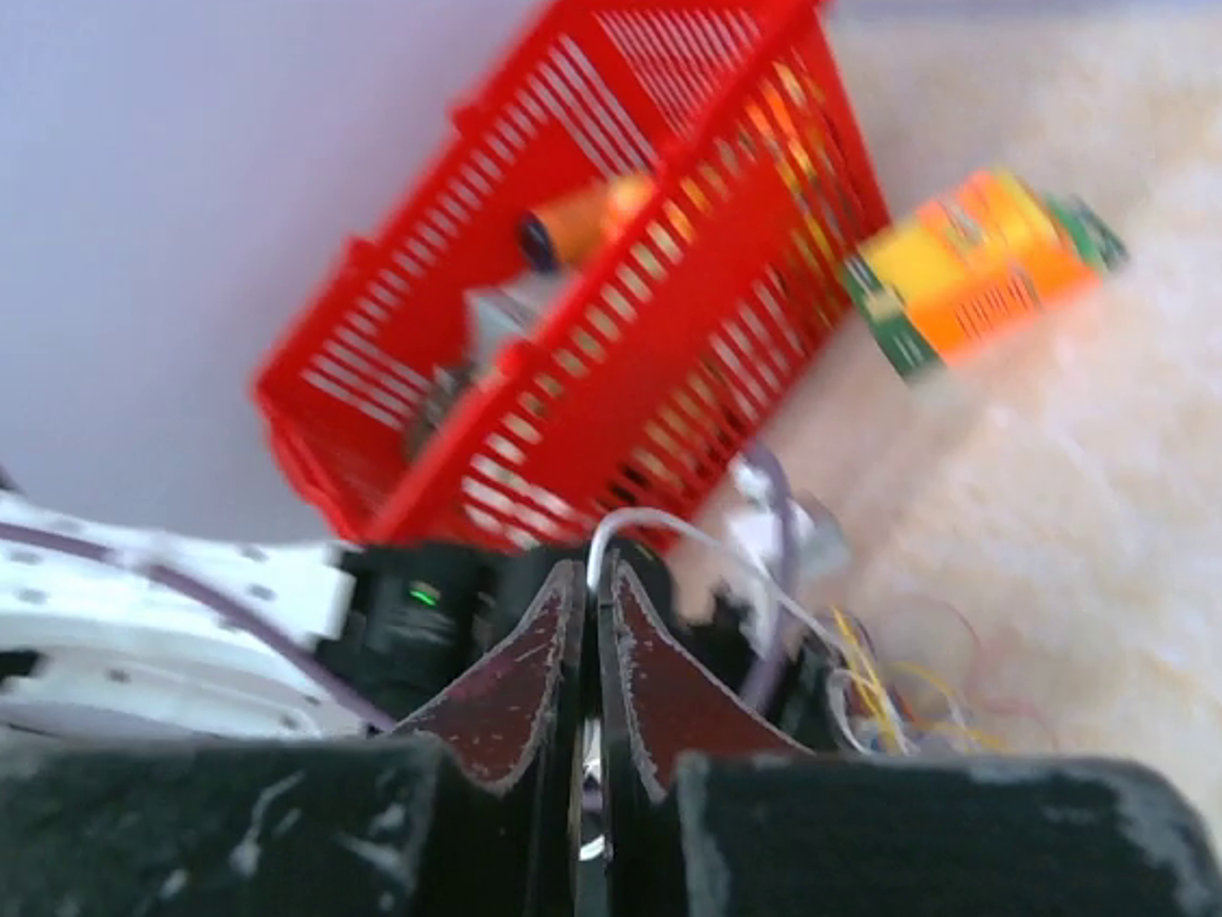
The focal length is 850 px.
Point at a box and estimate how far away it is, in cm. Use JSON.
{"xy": [991, 252], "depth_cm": 53.2}
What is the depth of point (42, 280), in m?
0.643
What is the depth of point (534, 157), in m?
0.747
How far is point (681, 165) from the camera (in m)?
0.483
